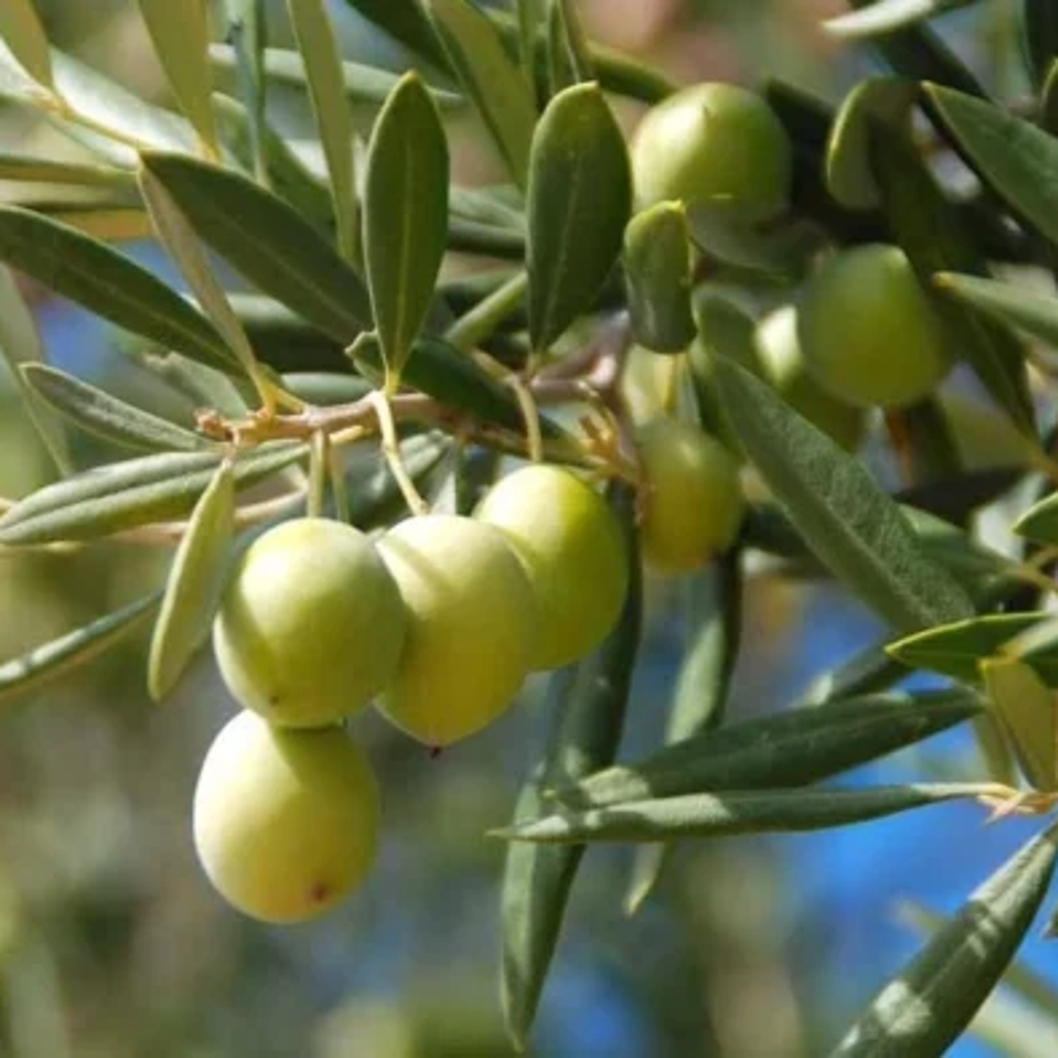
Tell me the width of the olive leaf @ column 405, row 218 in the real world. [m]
0.008 metres
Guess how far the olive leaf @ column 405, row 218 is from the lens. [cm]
38.6 centimetres
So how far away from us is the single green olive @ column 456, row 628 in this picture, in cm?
36.9 centimetres
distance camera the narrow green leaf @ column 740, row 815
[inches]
14.8 inches
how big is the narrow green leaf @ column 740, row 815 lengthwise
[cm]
4.8 centimetres
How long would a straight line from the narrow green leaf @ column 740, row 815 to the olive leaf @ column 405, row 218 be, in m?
0.069 metres
